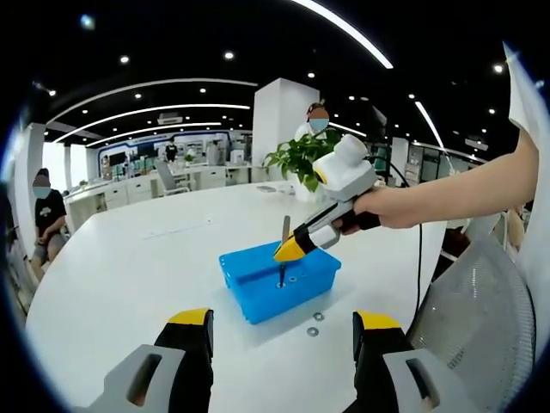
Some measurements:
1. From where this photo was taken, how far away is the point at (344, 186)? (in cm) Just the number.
21.3
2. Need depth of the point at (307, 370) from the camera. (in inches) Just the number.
6.2
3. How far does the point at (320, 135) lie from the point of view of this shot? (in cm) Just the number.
72.5
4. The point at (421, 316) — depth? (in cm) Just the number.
21.0
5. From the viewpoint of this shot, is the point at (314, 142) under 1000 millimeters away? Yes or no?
Yes
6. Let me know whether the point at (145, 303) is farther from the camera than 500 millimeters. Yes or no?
No
